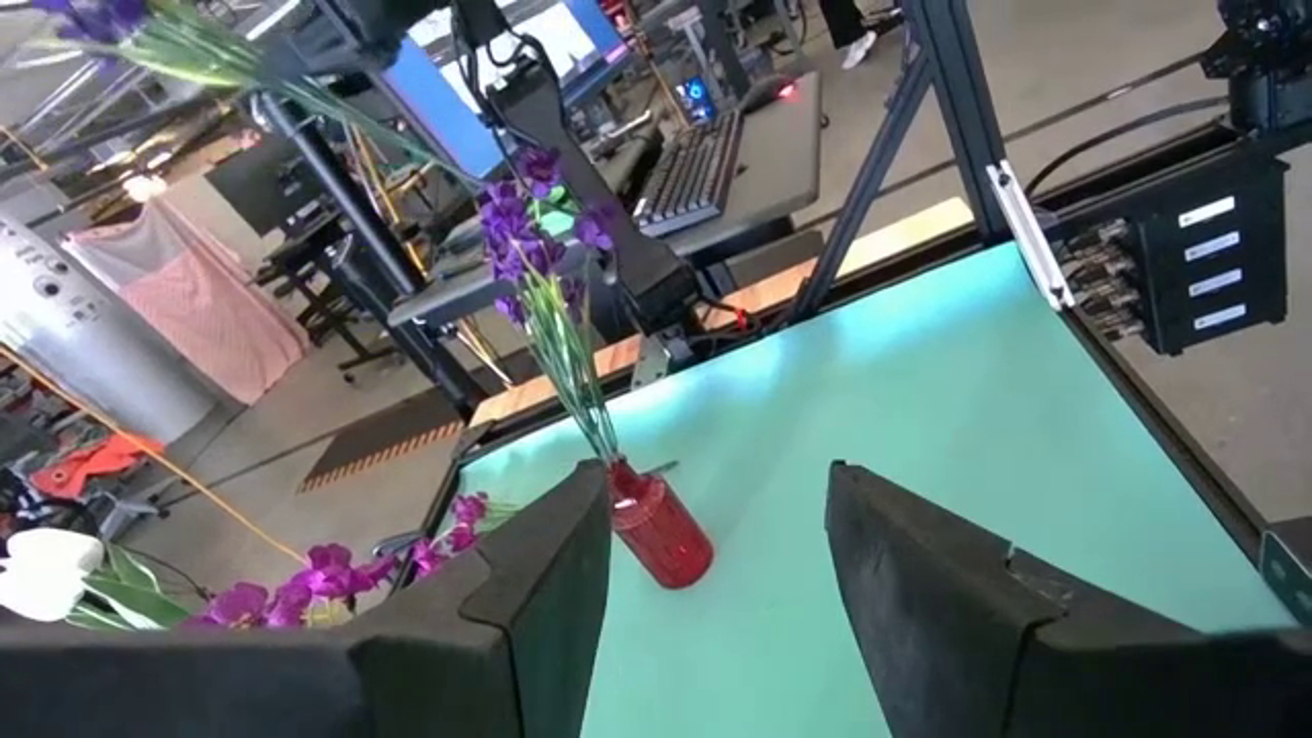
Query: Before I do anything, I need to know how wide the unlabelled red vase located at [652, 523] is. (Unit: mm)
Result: approximately 54 millimetres
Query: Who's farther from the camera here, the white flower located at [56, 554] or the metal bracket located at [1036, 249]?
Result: the metal bracket
